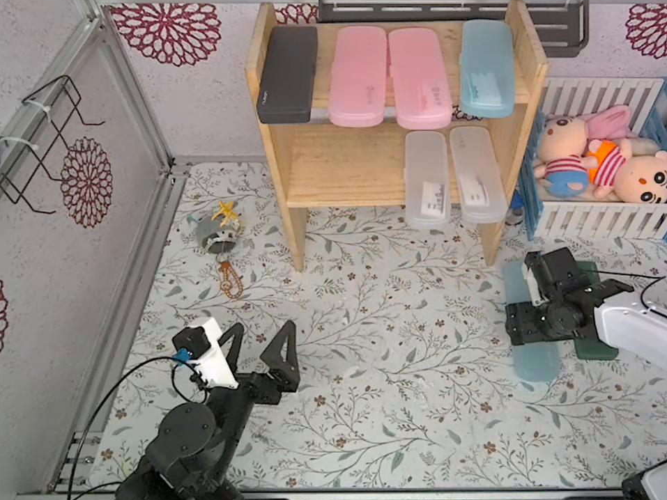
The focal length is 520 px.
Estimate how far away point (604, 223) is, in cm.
105.7
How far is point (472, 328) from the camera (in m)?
0.962
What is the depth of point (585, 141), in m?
1.070
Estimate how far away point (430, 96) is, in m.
0.690
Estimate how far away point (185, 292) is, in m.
1.013
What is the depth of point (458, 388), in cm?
89.0
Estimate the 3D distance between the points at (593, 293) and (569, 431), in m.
0.303
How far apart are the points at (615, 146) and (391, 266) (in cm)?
52.2
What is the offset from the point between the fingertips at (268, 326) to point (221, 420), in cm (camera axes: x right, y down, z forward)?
-2.9, 8.5, -11.4
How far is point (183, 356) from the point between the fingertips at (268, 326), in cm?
14.6
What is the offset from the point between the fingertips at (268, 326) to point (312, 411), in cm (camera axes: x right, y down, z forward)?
4.2, 17.2, 13.7
